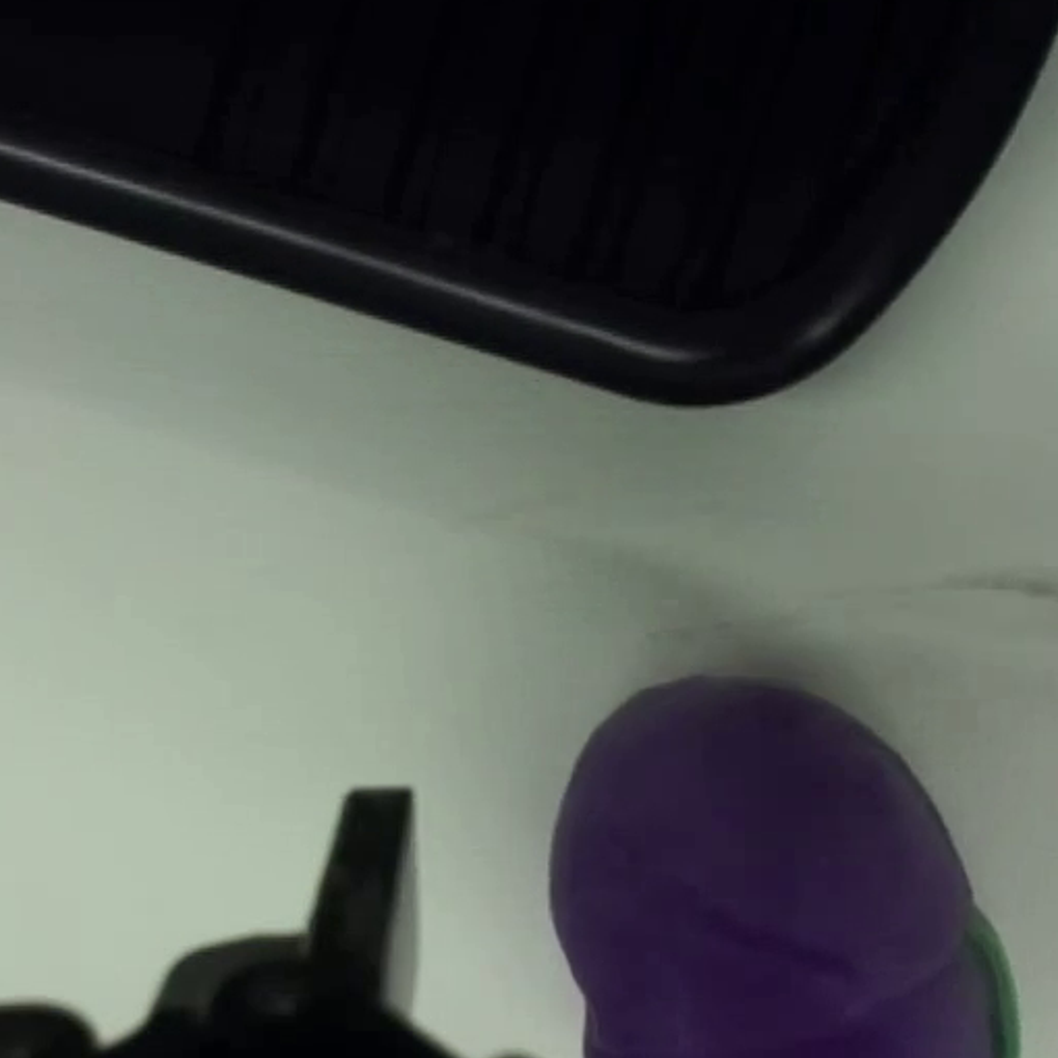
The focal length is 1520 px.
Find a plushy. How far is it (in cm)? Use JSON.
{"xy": [772, 940], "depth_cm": 21.1}
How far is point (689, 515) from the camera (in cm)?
26.9
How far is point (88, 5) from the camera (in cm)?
27.5
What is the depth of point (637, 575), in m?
0.271
